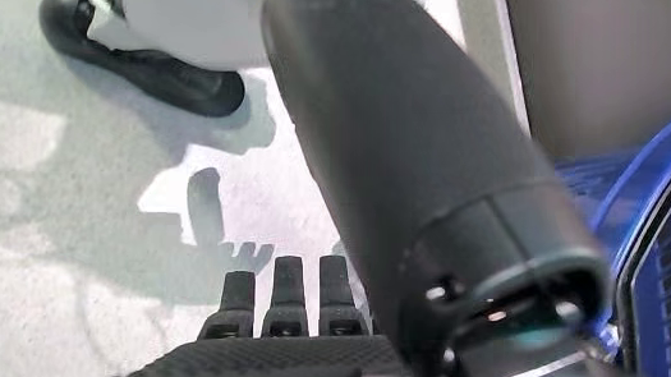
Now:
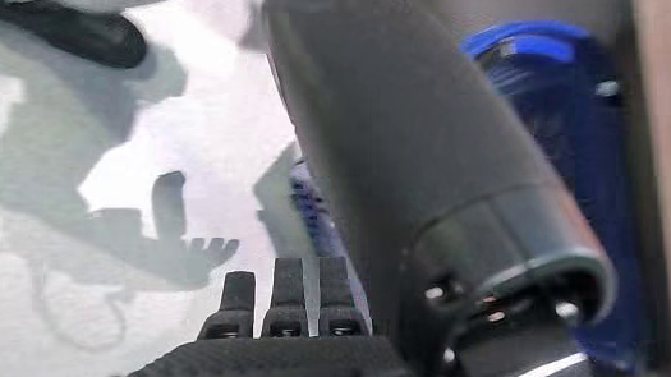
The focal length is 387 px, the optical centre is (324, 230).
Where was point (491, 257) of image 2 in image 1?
on the gripper
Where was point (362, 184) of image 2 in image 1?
on the gripper
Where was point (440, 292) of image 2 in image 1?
on the gripper
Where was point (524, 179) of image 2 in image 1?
on the gripper
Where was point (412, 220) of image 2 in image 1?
on the gripper
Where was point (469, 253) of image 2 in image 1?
on the gripper
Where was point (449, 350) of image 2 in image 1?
on the gripper
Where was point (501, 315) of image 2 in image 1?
on the gripper
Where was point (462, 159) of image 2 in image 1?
on the gripper
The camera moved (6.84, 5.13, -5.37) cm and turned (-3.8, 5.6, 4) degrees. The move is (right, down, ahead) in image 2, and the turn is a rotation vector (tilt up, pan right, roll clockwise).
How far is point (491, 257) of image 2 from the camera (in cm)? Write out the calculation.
In image 1: it moves with the camera, so can't triangulate
Depth by eye ≈ 5.5 cm
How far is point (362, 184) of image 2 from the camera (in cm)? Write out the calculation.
In image 1: it moves with the camera, so can't triangulate
Depth by eye ≈ 7.1 cm
